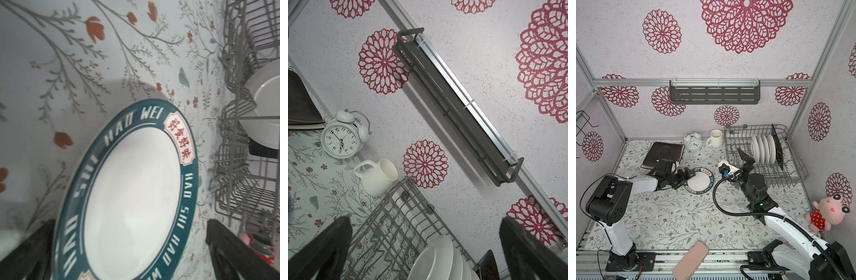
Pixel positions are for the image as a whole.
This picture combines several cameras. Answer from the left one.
**whats the distance gripper tips -> the round lettered plate at (131, 193)**
Distance is 3.7 cm.

